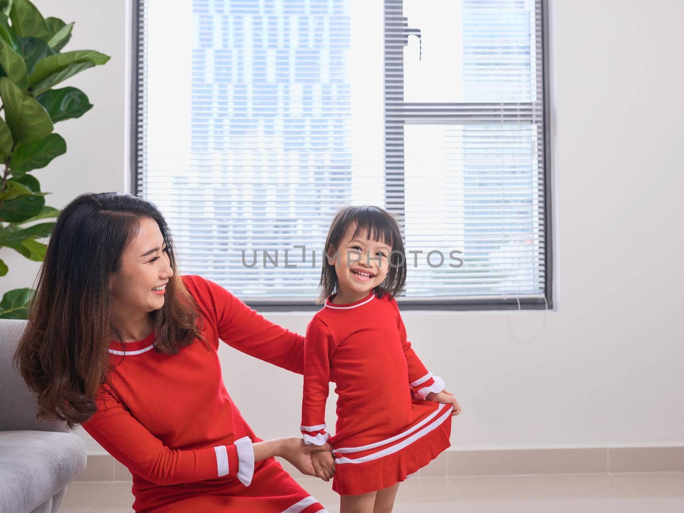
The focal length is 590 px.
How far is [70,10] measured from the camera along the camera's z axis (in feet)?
8.39

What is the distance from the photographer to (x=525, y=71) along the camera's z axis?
2.72 m

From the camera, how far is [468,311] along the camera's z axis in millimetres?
2677

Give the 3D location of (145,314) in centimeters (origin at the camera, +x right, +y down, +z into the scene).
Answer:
(-40, 12, 120)

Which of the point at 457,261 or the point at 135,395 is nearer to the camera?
the point at 135,395

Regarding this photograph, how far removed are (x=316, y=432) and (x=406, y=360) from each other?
0.30 m

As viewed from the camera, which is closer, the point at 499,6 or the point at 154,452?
the point at 154,452

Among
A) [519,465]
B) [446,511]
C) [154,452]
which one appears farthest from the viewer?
[519,465]

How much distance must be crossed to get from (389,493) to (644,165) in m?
2.01

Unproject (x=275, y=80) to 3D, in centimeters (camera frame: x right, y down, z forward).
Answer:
(-30, -80, 271)

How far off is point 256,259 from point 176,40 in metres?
1.06

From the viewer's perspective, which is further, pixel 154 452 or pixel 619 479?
pixel 619 479

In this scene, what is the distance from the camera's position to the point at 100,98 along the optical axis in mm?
2574

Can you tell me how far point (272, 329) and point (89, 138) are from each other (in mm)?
1640

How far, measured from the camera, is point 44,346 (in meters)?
1.08

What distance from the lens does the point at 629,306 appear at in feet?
8.56

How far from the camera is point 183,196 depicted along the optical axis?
2.71m

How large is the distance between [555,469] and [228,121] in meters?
2.12

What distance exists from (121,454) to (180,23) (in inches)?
85.5

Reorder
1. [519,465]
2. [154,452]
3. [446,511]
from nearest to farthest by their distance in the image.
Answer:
[154,452] → [446,511] → [519,465]

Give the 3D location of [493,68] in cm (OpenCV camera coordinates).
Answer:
(70, -87, 273)

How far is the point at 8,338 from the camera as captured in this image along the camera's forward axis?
1.68 metres

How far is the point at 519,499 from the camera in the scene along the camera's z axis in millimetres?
2268
